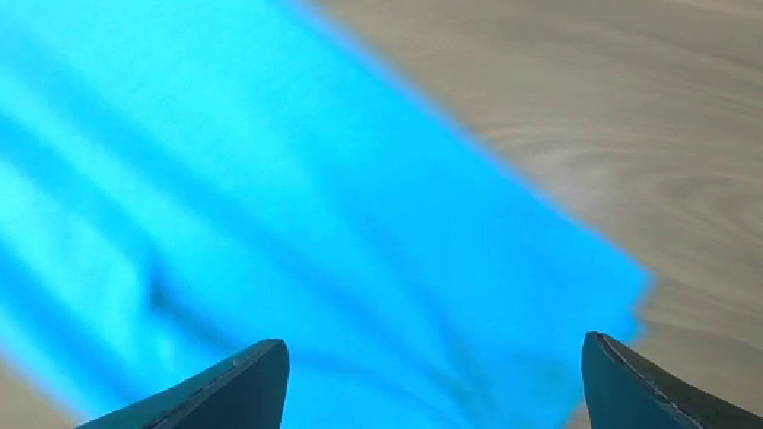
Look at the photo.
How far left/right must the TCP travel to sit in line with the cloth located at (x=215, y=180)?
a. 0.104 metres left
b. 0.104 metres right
a
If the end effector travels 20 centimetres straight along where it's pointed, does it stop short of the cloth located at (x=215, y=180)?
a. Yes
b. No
b
